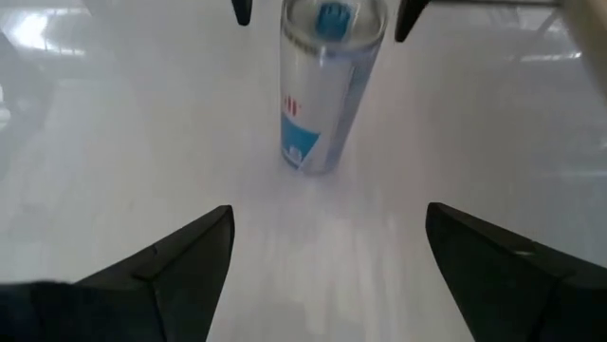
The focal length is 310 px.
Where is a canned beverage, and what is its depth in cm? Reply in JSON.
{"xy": [332, 34], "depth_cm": 14.6}
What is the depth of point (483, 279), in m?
0.079
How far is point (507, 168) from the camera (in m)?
0.271
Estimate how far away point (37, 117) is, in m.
0.263
